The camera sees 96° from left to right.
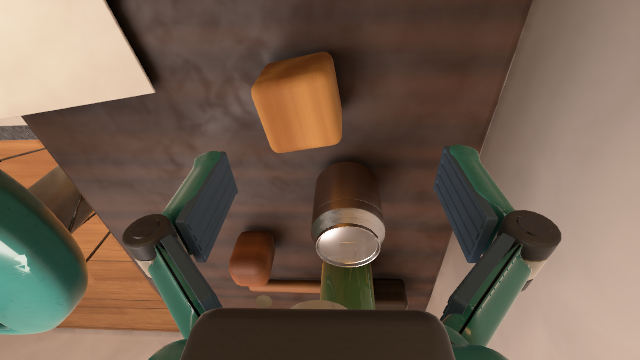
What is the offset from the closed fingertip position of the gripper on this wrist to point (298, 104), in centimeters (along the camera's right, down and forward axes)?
(-2.1, -4.9, 7.0)

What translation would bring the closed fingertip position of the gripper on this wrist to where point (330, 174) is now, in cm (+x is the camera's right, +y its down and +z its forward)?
(0.4, 0.0, 14.9)

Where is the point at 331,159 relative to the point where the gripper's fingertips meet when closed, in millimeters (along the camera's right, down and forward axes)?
(6, -17, 171)

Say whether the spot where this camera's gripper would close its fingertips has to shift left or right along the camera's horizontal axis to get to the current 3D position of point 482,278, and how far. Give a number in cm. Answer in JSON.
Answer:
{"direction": "right", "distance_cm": 3.7}

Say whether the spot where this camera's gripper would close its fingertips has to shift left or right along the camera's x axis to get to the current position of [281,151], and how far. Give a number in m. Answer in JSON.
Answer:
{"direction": "left", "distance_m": 0.037}

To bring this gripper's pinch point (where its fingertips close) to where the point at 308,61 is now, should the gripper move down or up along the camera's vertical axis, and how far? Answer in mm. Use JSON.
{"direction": "up", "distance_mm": 85}

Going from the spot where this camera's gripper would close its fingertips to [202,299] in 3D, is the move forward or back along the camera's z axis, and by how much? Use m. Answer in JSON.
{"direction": "back", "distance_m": 0.061}

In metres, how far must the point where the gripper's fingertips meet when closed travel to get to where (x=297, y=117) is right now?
0.089

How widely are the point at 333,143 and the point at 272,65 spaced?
0.080m

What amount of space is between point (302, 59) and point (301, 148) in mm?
70

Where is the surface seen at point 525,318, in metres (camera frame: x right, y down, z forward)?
(0.688, 0.464, 0.962)

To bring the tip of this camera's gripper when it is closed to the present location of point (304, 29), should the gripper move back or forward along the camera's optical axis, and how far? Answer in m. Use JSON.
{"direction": "forward", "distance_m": 0.093}

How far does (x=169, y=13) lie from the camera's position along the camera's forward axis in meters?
0.228

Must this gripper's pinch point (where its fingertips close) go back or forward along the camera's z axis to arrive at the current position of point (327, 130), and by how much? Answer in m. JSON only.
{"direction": "forward", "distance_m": 0.082}

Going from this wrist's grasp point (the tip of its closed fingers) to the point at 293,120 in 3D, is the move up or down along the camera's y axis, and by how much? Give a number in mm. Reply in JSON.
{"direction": "up", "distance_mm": 39}

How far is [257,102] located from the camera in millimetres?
208

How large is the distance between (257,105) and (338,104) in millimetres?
64

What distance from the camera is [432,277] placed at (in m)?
0.431

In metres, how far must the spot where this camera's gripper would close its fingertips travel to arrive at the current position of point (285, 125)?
0.094

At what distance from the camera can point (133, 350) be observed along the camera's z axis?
254.1 cm
